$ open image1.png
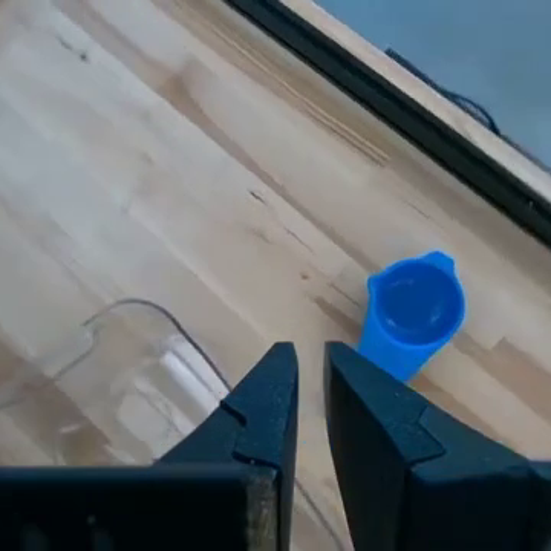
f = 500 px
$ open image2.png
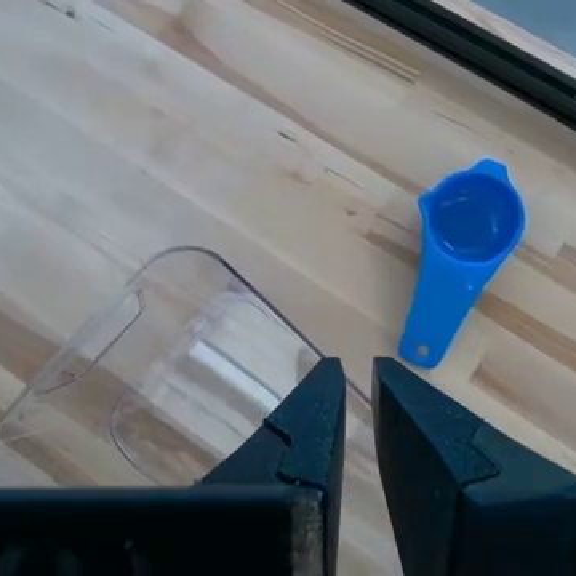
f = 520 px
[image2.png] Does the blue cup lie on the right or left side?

right

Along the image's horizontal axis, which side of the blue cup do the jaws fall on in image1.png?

left

